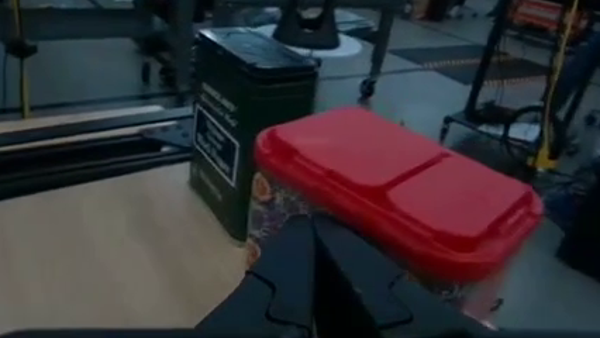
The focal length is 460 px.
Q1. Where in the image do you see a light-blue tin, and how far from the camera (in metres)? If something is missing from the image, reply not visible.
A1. not visible

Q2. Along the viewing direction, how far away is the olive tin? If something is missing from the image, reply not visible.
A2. 0.18m

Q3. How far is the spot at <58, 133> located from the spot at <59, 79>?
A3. 2.34m

